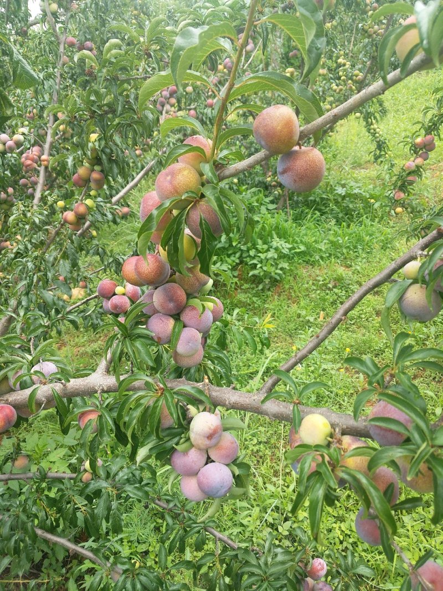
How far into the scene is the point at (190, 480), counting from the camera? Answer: about 608 mm
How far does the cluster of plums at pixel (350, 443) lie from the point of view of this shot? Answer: about 495 mm
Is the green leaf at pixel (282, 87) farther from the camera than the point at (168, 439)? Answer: no
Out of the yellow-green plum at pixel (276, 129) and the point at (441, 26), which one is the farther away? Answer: the yellow-green plum at pixel (276, 129)
